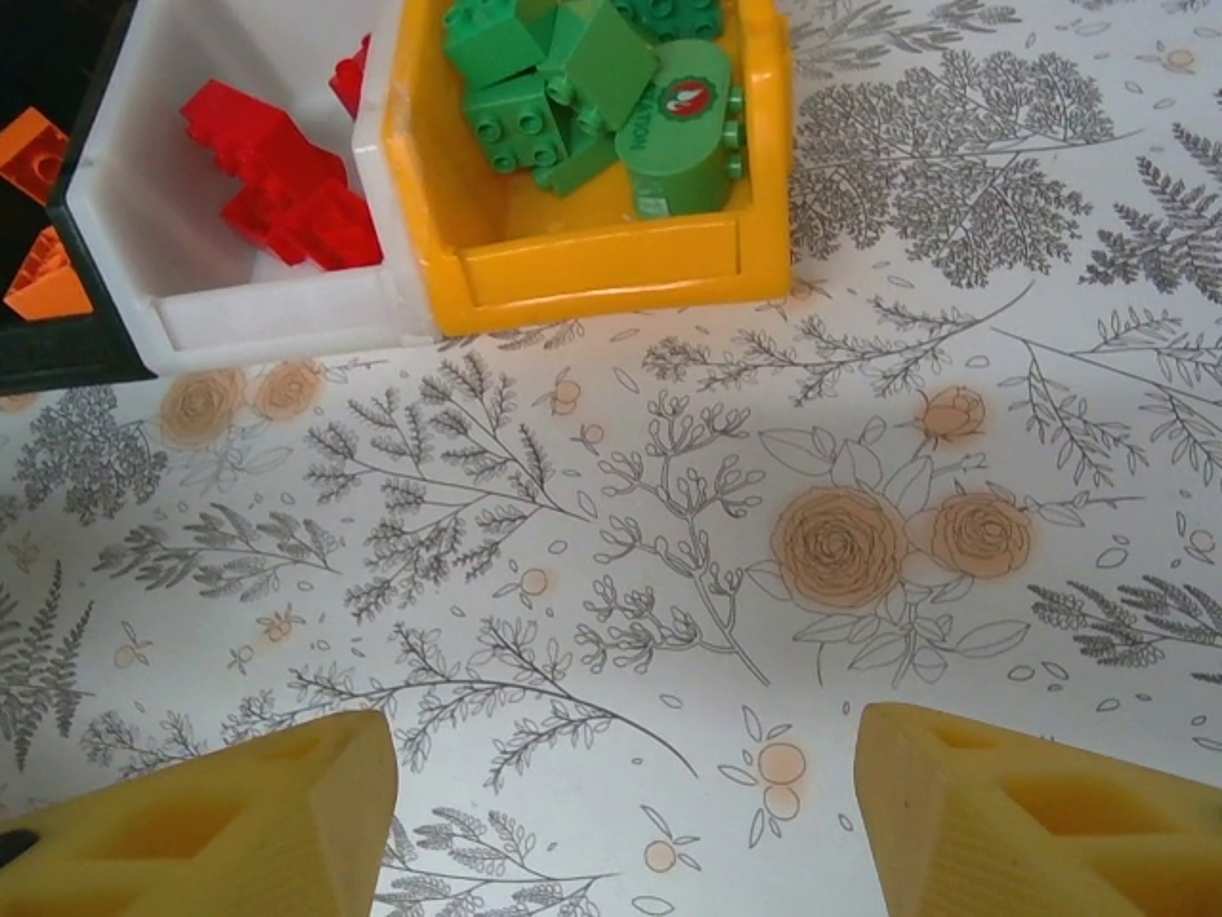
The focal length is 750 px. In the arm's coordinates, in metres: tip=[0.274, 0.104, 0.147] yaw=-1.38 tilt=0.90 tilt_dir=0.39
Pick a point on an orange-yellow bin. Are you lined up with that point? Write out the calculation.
Orange-yellow bin: at (510, 256)
Going straight down, the gripper lands at: (739, 775)
Error right in the picture ≈ -0.055 m
Error up in the picture ≈ 0.155 m
Picture right, in the arm's axes = (cos(yaw), sin(yaw)) = (cos(-1.38), sin(-1.38)) = (0.190, -0.982)
Picture up, in the arm's axes = (-sin(yaw), cos(yaw)) = (0.982, 0.190)
Move = error right × picture right + error up × picture up = -0.055 × (0.190, -0.982) + 0.155 × (0.982, 0.190) = (0.142, 0.083) m
New position = tip + move = (0.274, 0.104) + (0.142, 0.083) = (0.416, 0.187) m
Length of the move = √(0.142² + 0.083²) = 0.164 m
Lined up (within 0.02 m)? 0.164 ≥ 0.02, so no
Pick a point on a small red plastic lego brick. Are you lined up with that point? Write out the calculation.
Small red plastic lego brick: at (340, 90)
Going straight down, the gripper lands at: (739, 775)
Error right in the picture ≈ -0.133 m
Error up in the picture ≈ 0.259 m
Picture right, in the arm's axes = (cos(yaw), sin(yaw)) = (cos(-1.38), sin(-1.38)) = (0.190, -0.982)
Picture up, in the arm's axes = (-sin(yaw), cos(yaw)) = (0.982, 0.190)
Move = error right × picture right + error up × picture up = -0.133 × (0.190, -0.982) + 0.259 × (0.982, 0.190) = (0.229, 0.180) m
New position = tip + move = (0.274, 0.104) + (0.229, 0.180) = (0.503, 0.284) m
Length of the move = √(0.229² + 0.180²) = 0.291 m
Lined up (within 0.02 m)? 0.291 ≥ 0.02, so no
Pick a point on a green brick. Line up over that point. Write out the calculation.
Green brick: at (499, 39)
Going straight down, the gripper lands at: (739, 775)
Error right in the picture ≈ -0.051 m
Error up in the picture ≈ 0.225 m
Picture right, in the arm's axes = (cos(yaw), sin(yaw)) = (cos(-1.38), sin(-1.38)) = (0.190, -0.982)
Picture up, in the arm's axes = (-sin(yaw), cos(yaw)) = (0.982, 0.190)
Move = error right × picture right + error up × picture up = -0.051 × (0.190, -0.982) + 0.225 × (0.982, 0.190) = (0.211, 0.093) m
New position = tip + move = (0.274, 0.104) + (0.211, 0.093) = (0.485, 0.197) m
Length of the move = √(0.211² + 0.093²) = 0.231 m
Lined up to begin with (within 0.02 m)? 0.231 ≥ 0.02, so no
